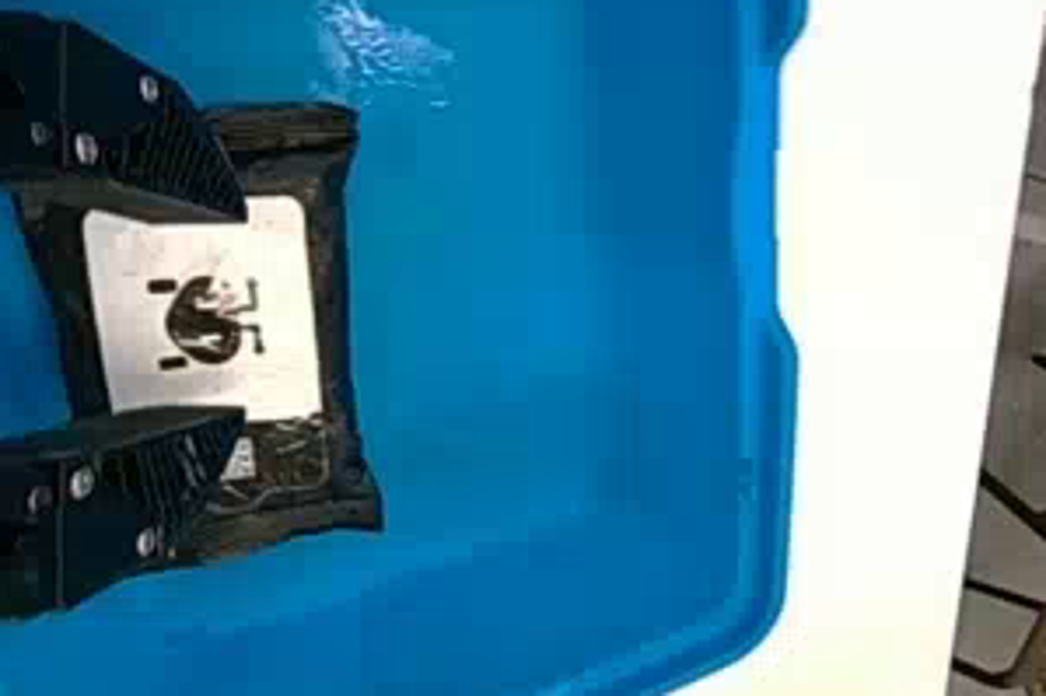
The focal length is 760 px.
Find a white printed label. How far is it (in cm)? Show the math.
Position in the image: (201, 288)
Endpoints: (101, 326), (310, 304)
Size in pixels = √((310 - 101)² + (326 - 304)²) = 210 px
Actual size ≈ 5.6 cm
Distance from the camera = focal length · actual size / size in pixels = 760 · 5.6 / 210 = 20.3 cm
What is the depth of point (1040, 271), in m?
1.531
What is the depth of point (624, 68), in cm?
23.4
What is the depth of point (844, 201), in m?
0.311
